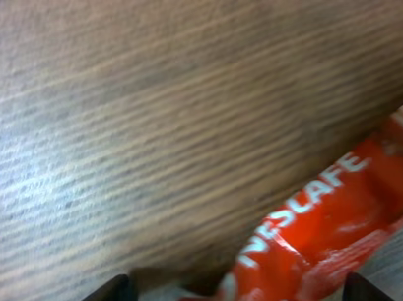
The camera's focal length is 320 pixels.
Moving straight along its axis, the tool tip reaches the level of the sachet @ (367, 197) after 1.0 cm.
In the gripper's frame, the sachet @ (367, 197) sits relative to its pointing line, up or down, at 2.6 cm up.
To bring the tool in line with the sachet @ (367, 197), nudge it right.
